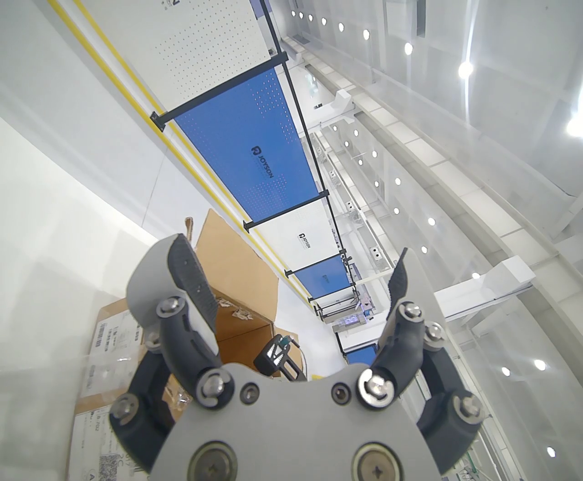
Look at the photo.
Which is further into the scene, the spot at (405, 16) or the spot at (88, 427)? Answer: the spot at (405, 16)
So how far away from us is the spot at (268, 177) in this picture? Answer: 2.37 m
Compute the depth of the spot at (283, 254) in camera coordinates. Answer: 3.43 m
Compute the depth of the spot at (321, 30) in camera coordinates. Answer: 9.00 m
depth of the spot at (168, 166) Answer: 1.72 m
